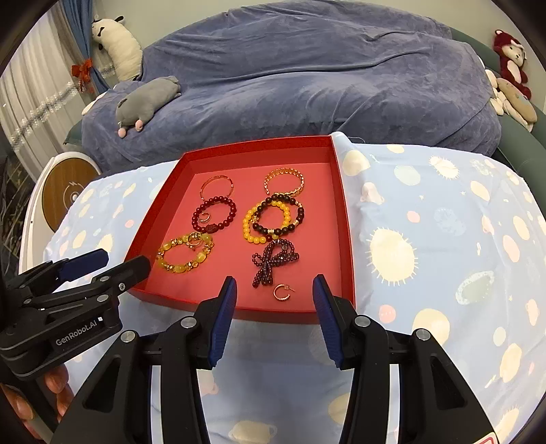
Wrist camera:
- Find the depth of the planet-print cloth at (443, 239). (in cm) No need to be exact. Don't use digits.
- twenty centimetres
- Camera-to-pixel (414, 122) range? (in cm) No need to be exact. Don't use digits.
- sixty centimetres
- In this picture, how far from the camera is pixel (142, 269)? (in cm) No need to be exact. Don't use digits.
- thirteen centimetres
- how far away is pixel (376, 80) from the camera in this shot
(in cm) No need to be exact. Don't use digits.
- seventy-one centimetres
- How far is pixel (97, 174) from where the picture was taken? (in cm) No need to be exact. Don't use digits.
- ninety centimetres
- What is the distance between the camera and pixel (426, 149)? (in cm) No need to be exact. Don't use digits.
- thirty-one centimetres
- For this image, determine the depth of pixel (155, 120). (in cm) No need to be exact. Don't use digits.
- eighty centimetres
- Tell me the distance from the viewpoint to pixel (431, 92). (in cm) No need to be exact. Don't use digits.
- fifty-seven centimetres
